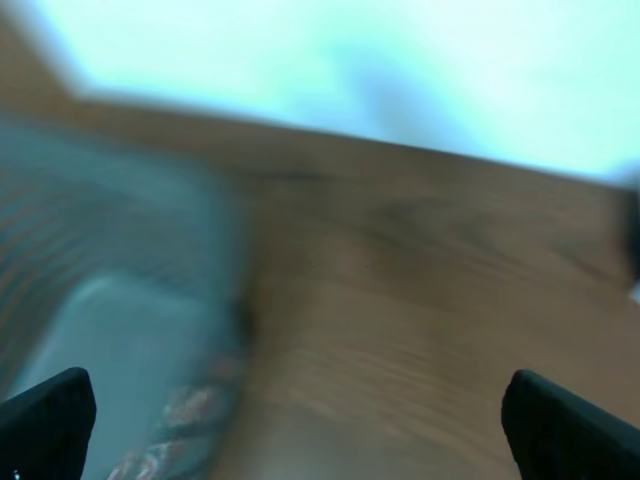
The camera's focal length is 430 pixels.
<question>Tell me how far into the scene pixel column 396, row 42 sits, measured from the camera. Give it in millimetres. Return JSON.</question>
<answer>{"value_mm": 441}</answer>
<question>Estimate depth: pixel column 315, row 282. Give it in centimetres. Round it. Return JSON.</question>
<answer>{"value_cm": 52}</answer>
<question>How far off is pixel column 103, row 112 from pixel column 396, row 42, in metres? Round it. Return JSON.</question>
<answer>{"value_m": 0.45}</answer>
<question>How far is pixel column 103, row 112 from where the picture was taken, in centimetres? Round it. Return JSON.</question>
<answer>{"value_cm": 64}</answer>
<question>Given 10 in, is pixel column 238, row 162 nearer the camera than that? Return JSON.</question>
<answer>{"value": false}</answer>
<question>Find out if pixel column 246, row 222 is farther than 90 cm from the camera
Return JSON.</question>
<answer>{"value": false}</answer>
